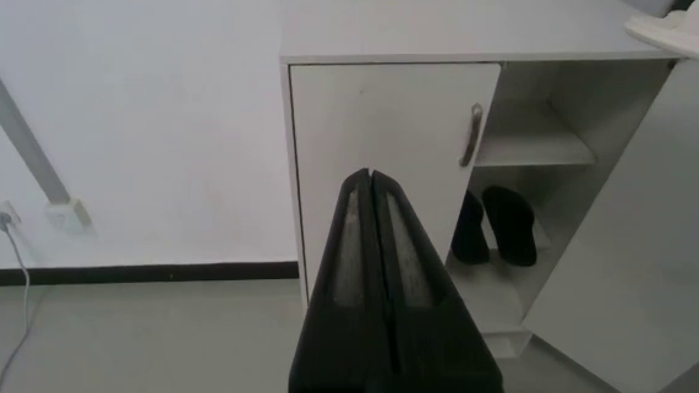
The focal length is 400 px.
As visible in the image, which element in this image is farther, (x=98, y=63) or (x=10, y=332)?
(x=10, y=332)

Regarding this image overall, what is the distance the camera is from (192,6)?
2.476 ft

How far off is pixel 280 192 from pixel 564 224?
675 mm

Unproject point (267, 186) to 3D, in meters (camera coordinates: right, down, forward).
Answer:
(-0.216, -0.026, 1.047)

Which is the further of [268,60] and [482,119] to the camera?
[268,60]

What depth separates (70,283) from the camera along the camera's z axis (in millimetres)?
1238

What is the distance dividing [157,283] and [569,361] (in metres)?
1.256

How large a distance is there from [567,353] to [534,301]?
140mm

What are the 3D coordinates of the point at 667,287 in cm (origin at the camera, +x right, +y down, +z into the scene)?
(57.4, 16.4, 73.5)

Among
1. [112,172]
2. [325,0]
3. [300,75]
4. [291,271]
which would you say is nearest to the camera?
[300,75]

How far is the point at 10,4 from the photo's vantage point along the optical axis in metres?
0.728

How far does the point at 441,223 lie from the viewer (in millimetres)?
723

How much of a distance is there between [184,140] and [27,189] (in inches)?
18.00

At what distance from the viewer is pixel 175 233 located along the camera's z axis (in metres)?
1.140

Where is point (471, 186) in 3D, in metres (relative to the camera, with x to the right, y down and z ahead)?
(0.319, -0.026, 1.063)

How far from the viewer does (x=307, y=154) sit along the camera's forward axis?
59.7cm

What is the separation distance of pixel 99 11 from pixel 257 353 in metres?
0.901

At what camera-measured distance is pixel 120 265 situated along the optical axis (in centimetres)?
121.0

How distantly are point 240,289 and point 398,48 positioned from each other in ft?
3.180

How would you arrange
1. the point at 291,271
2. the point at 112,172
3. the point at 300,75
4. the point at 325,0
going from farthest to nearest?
the point at 291,271, the point at 112,172, the point at 325,0, the point at 300,75

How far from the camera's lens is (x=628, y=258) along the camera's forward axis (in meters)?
0.759

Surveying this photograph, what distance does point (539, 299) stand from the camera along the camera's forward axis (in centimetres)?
94.5

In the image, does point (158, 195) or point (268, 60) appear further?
point (158, 195)
